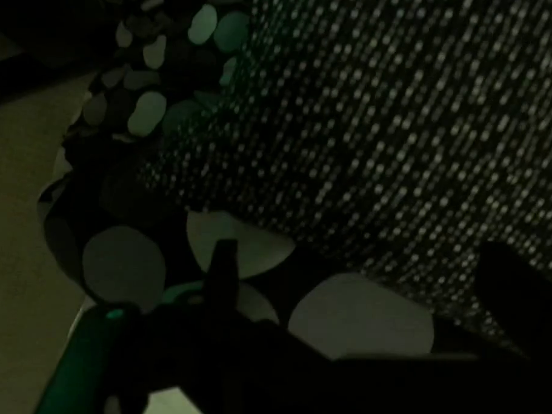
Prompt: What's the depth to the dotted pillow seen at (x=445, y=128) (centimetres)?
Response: 28.2

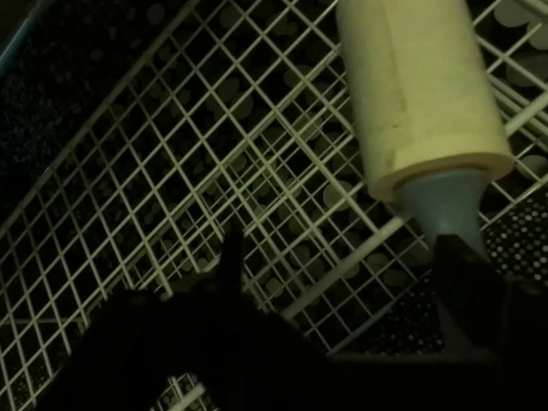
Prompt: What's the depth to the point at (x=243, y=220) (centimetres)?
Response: 59.5

